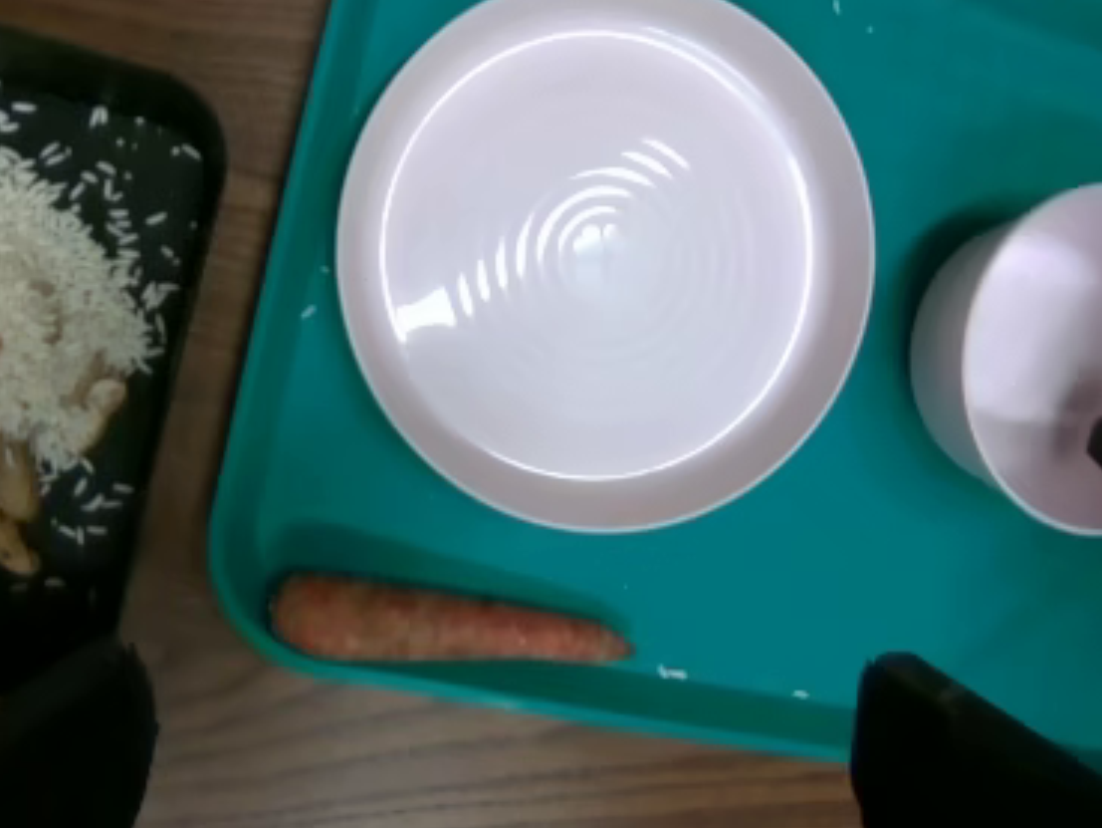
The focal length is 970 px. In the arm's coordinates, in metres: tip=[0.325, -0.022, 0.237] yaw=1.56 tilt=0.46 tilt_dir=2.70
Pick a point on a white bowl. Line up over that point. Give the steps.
White bowl: at (1079, 315)
Where the gripper would land: (362, 418)
Offset right in the picture ~ 0.275 m
Offset up in the picture ~ 0.037 m
Picture right, in the arm's axes = (cos(yaw), sin(yaw)) = (cos(1.56), sin(1.56)) = (0.011, 1.000)
Picture up, in the arm's axes = (-sin(yaw), cos(yaw)) = (-1.000, 0.011)
Move = offset right * picture right + offset up * picture up = 0.275 * (0.011, 1.000) + 0.037 * (-1.000, 0.011) = (-0.034, 0.275) m
New position = tip + move = (0.325, -0.022) + (-0.034, 0.275) = (0.291, 0.253) m
Distance to move = sqrt((-0.034)**2 + 0.275**2) = 0.277 m
Lined up already (within 0.02 m)? 0.277 >= 0.02, so no
